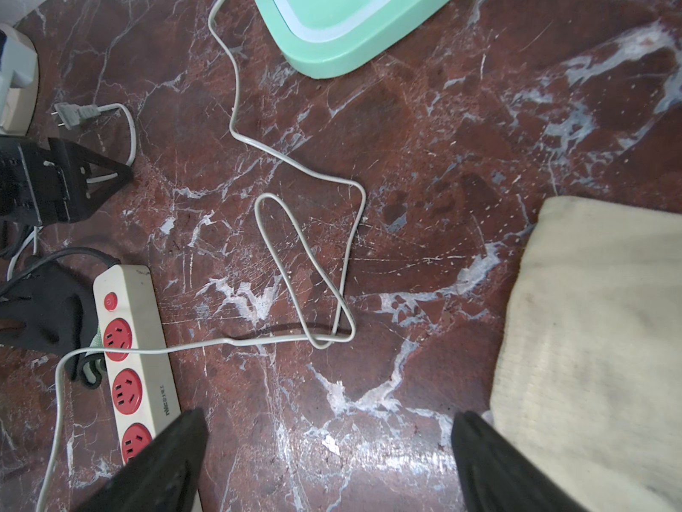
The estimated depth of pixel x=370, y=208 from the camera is 8.8 in.
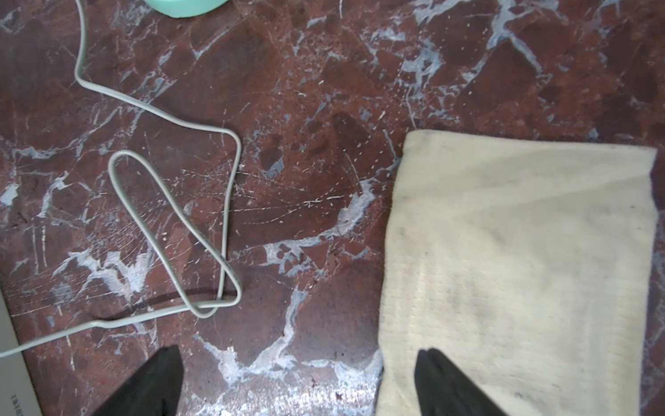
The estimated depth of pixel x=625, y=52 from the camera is 7.7 in.
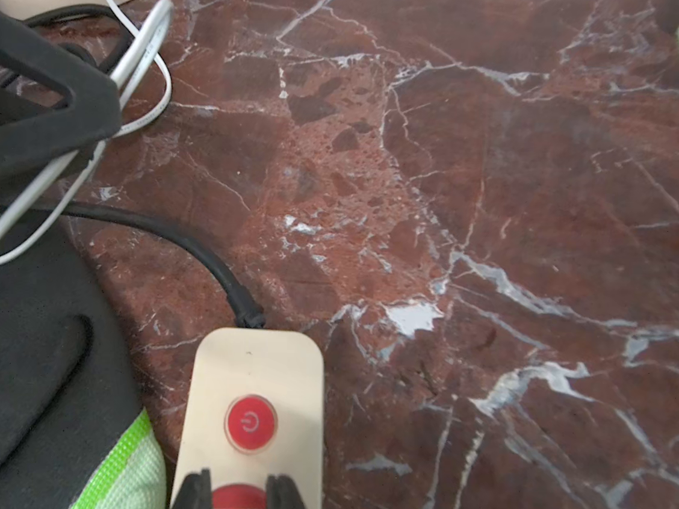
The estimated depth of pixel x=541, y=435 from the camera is 6.4 in.
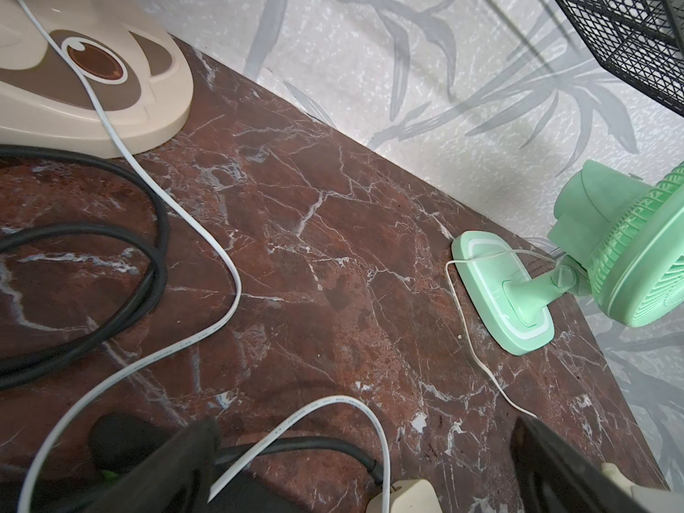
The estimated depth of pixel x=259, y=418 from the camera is 8.4 in.
